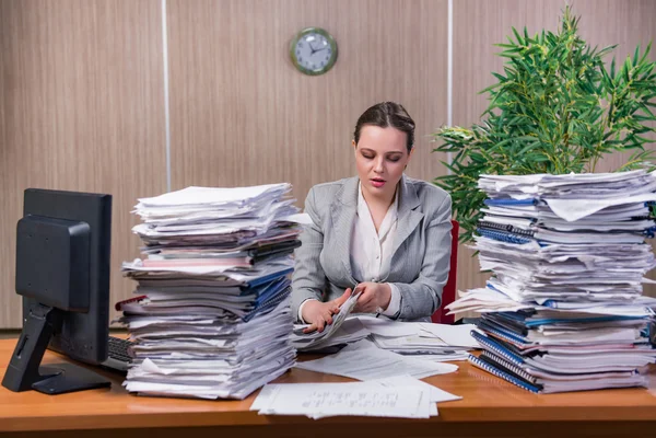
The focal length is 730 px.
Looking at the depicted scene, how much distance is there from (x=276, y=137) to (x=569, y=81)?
78.6 inches

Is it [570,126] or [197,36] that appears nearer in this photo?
[570,126]

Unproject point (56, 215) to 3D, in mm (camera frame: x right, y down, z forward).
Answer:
(-573, -8, 1546)

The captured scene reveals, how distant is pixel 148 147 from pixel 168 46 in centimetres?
68

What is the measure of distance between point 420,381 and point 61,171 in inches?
155

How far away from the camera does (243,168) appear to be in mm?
4910

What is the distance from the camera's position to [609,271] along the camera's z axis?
1.47m

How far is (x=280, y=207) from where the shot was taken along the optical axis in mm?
1568

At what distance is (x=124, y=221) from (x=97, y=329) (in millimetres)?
3597

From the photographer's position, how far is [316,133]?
4.93 m

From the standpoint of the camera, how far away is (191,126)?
4891 mm

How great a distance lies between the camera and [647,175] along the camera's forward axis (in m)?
1.49

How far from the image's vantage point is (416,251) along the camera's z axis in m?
2.43

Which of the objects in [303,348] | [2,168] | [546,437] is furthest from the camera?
[2,168]

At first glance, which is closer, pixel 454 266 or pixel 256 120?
pixel 454 266

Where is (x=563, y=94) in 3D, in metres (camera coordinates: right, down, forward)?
(1.18, -0.62, 3.66)

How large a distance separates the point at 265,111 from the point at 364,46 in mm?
791

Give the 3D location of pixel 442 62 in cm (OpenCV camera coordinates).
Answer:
(77, -105, 493)

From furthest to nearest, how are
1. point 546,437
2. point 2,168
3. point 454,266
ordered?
point 2,168
point 454,266
point 546,437

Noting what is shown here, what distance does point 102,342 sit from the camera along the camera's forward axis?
4.80ft

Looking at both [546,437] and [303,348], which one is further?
[303,348]

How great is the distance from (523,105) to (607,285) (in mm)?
2449

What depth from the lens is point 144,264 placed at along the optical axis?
1.45 m
